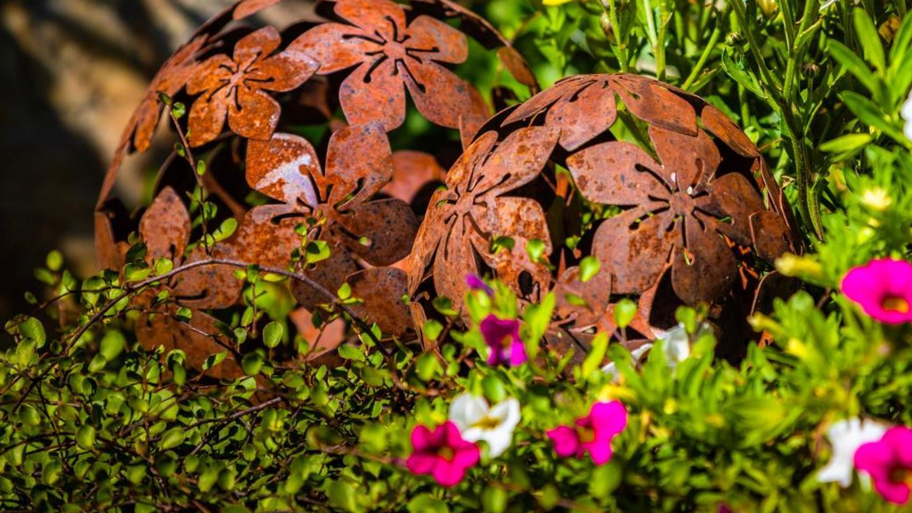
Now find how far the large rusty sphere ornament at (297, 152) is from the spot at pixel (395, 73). 1.7 in
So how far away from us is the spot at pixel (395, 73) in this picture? 15.1 in
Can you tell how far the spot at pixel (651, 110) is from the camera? 13.1 in
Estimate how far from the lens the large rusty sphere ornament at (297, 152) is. 14.8 in
